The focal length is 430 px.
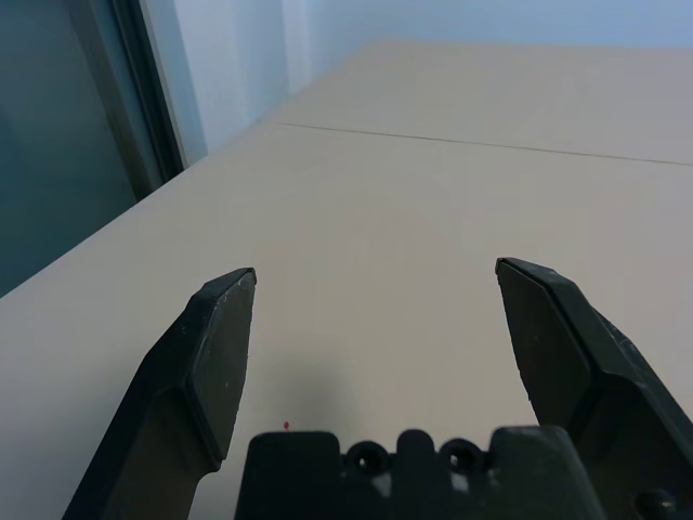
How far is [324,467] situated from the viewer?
0.198 feet

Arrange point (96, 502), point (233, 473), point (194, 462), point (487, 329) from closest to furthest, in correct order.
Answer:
point (96, 502) < point (194, 462) < point (233, 473) < point (487, 329)

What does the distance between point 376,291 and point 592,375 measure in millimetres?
202

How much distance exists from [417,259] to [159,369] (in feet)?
0.80

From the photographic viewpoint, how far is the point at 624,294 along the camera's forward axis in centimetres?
27.5

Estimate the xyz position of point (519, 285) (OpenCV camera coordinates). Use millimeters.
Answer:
(45, 6, 112)

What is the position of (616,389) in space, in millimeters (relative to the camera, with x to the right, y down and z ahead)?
(48, 23, 76)

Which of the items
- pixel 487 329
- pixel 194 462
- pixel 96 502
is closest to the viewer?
pixel 96 502

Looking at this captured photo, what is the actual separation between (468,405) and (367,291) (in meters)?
0.10

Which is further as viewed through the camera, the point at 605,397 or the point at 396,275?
the point at 396,275

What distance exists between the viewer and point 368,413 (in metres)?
0.20

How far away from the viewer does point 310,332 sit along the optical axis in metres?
0.25

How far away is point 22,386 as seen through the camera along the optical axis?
0.718 feet

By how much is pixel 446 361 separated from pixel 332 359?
61mm

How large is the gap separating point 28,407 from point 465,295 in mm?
248

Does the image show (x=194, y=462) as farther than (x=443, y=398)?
No

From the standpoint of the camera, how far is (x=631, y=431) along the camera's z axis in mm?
74

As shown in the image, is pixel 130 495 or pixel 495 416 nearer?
pixel 130 495

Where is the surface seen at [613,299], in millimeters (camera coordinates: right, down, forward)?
(169, 24, 271)

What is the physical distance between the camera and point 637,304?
0.27 m

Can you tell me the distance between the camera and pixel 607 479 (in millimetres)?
79

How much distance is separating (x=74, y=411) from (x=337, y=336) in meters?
0.14

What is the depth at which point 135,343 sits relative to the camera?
243 millimetres
